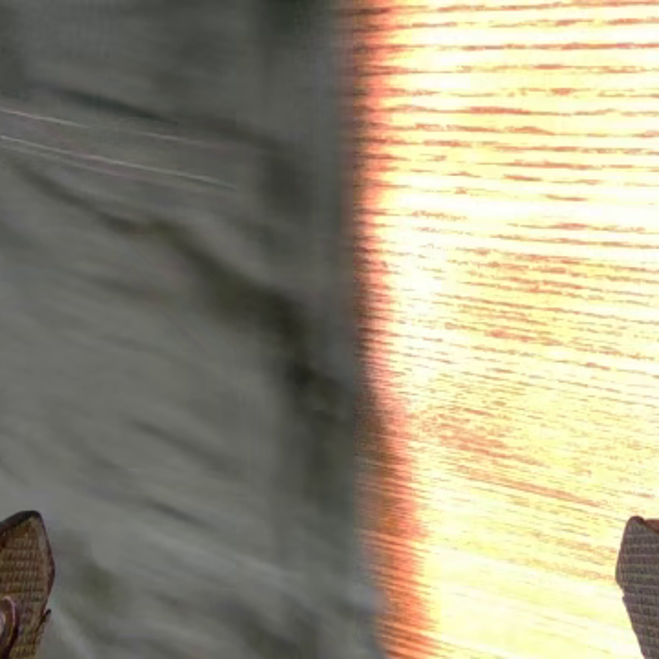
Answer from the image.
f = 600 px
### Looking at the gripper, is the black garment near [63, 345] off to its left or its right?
Left

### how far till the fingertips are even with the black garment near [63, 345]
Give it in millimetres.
Roughly 74 mm

